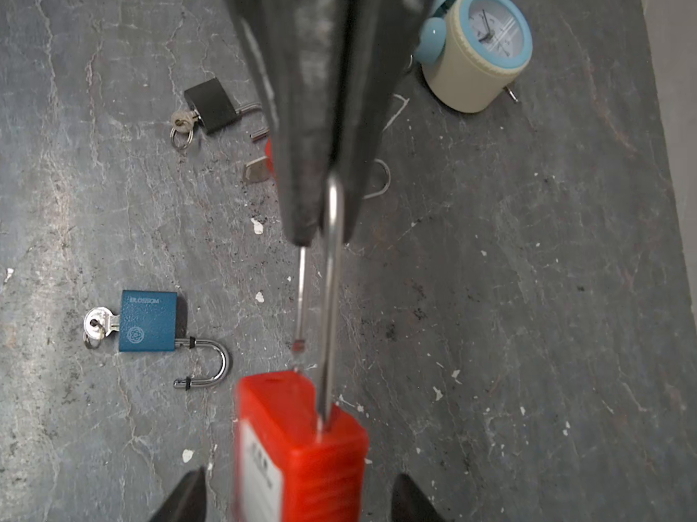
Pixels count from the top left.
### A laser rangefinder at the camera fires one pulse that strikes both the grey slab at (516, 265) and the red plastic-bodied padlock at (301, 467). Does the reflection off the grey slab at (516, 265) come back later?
yes

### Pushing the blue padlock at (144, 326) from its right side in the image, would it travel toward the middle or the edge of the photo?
the edge

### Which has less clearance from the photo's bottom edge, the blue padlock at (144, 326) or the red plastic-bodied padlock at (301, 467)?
the red plastic-bodied padlock

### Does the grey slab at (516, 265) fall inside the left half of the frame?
no

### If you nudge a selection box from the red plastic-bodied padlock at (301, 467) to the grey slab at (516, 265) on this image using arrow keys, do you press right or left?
right

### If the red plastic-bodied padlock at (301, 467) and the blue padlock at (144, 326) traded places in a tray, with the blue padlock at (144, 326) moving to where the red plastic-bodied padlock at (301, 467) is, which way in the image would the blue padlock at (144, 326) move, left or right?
right

